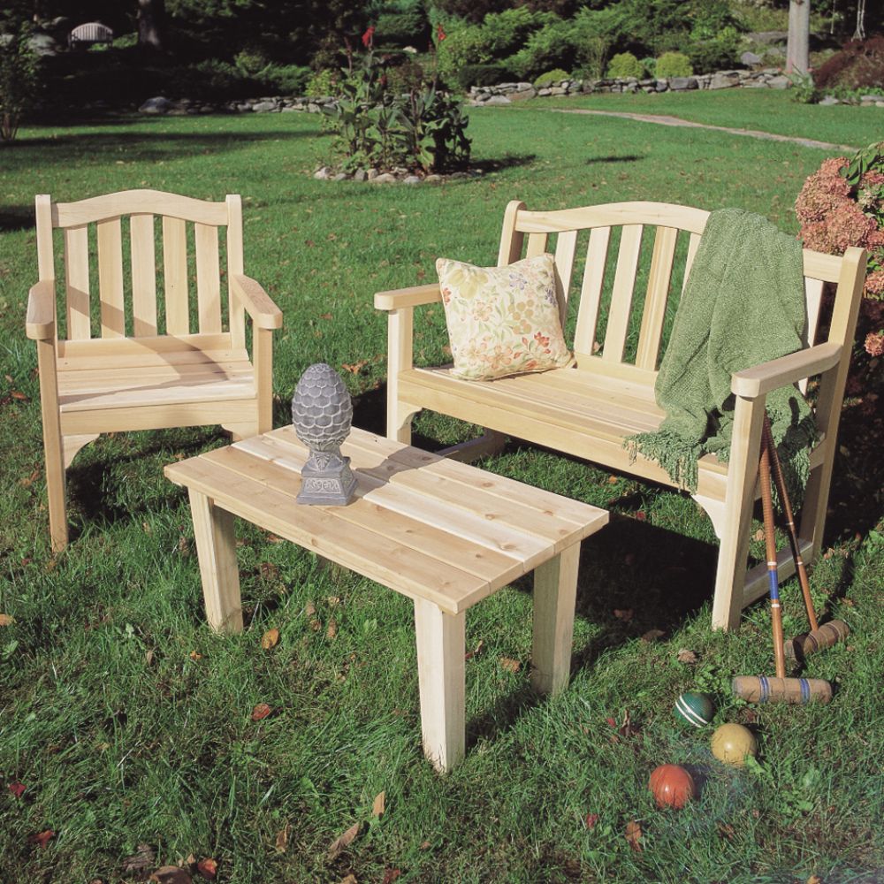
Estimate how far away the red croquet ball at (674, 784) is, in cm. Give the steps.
Endpoints: (648, 786), (695, 786)
True size ≈ 10.8 cm
Size in the image = 695 − 648 = 47 px
Focal length ≈ 990 px
Depth = focal length × true size / size in the image = 990 × 10.8 / 47 = 227.5 cm
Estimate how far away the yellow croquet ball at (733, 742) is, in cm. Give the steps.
Endpoints: (710, 745), (756, 745)
True size ≈ 11.3 cm
Size in the image = 756 − 710 = 46 px
Depth = focal length × true size / size in the image = 990 × 11.3 / 46 = 243.2 cm
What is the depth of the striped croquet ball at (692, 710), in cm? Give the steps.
Endpoints: (674, 709), (715, 709)
True size ≈ 10.6 cm
Size in the image = 715 − 674 = 41 px
Depth = focal length × true size / size in the image = 990 × 10.6 / 41 = 256.0 cm
